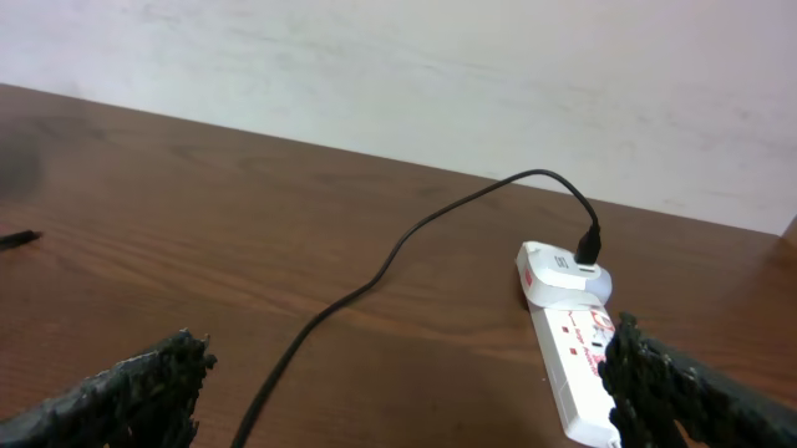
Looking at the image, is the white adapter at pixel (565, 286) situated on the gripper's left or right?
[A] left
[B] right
B
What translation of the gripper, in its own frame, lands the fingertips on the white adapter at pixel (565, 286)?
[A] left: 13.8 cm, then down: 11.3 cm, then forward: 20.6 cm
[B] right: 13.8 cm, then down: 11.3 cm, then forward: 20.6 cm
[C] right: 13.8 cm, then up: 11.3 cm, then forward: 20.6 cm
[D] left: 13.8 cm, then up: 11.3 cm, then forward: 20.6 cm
B
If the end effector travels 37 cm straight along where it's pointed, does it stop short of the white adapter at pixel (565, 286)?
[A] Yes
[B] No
B
